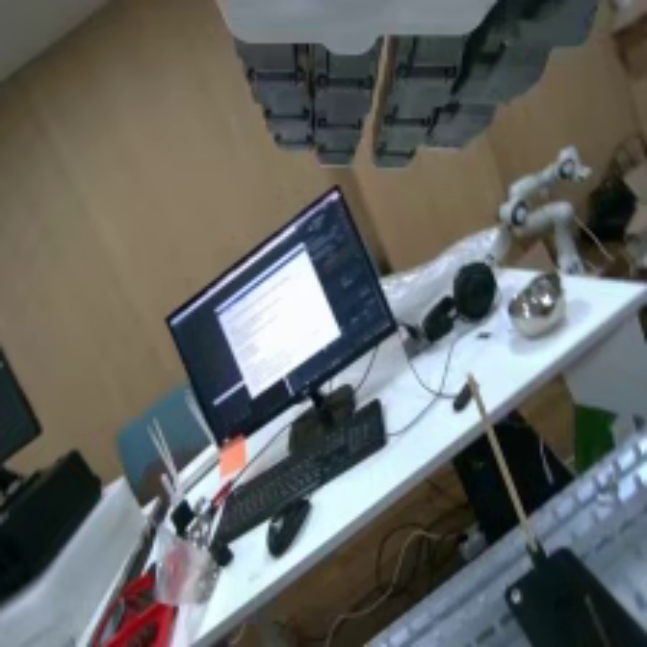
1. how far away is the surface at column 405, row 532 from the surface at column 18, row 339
285.0 centimeters.
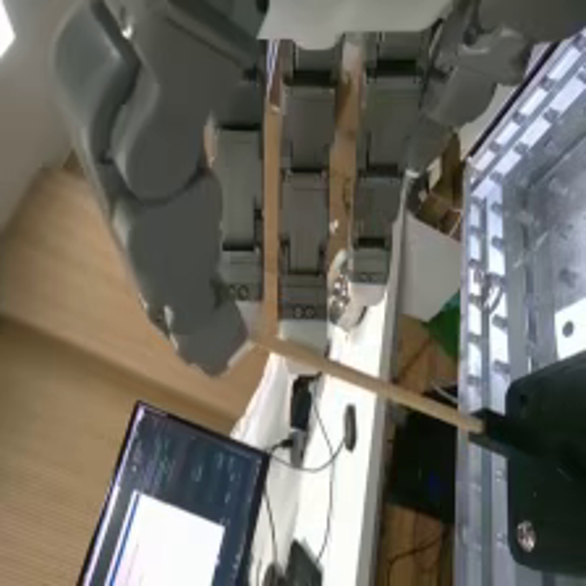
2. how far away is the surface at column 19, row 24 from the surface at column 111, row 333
149.1 centimeters.
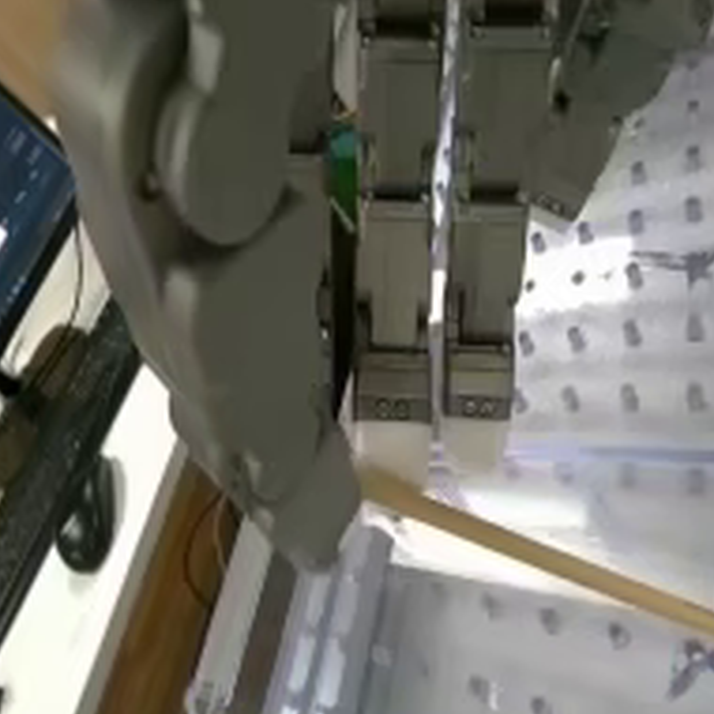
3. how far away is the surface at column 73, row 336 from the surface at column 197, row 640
88.5 centimeters.
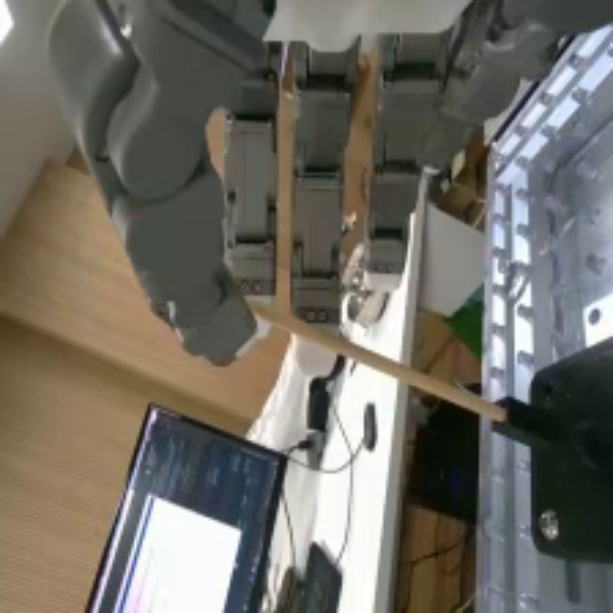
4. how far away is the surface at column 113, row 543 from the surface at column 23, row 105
242.6 centimeters.
